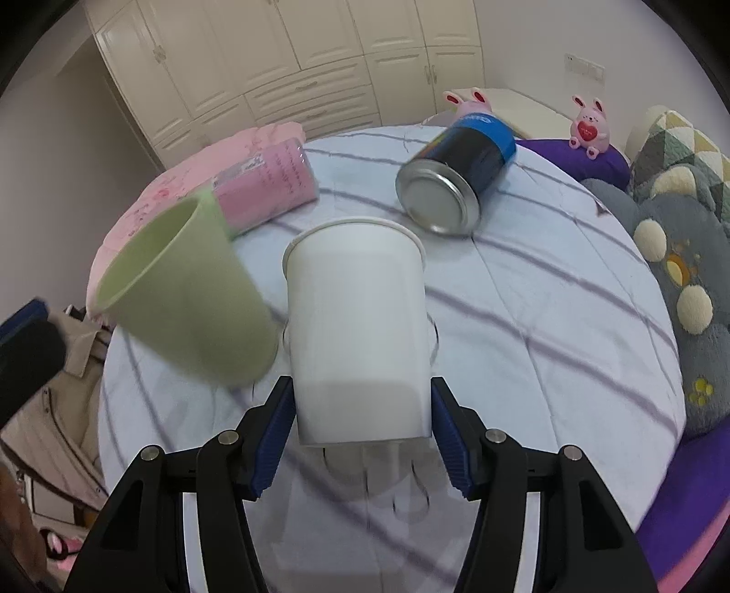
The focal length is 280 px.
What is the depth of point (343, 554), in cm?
9.9
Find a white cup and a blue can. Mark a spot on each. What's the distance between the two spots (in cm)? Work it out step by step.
White cup: at (358, 329), depth: about 9.7 cm
Blue can: at (461, 178), depth: about 14.9 cm
Offset across the image: about 10.7 cm
Depth offset = 14.9 - 9.7 = 5.2 cm
Total distance = sqrt(offset across the image^2 + depth offset^2) = sqrt(10.7^2 + 5.2^2) = 11.9 cm
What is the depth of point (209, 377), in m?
0.143
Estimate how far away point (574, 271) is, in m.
0.150
